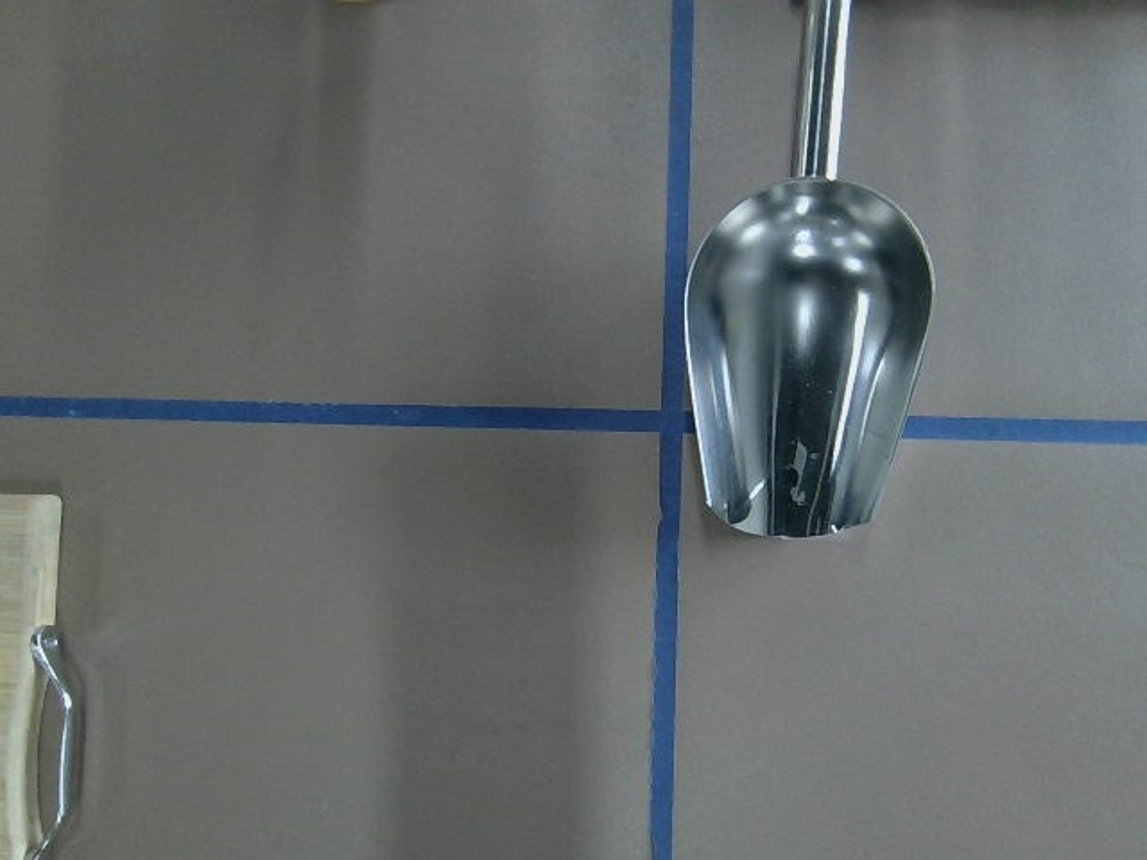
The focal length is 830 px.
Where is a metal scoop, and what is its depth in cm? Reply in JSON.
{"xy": [812, 359], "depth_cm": 33.6}
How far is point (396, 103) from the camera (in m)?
0.40
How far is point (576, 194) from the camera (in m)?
0.38
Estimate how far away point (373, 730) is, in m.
0.38
